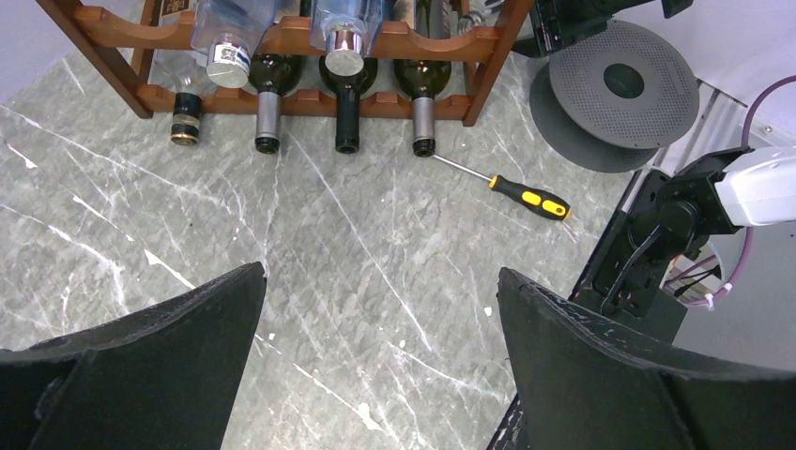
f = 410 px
If this picture were rotated 90 degrees clockwise, which of the screwdriver located at (543, 202) or the bottle located at (349, 86) would be further left? -> the screwdriver
Someone sees this photo directly on a screen. Which half, right or left, should they look at to find the screwdriver located at (543, 202)? -> right
Which way should the gripper drift, right or left, to bump into the screwdriver located at (543, 202)? -> right
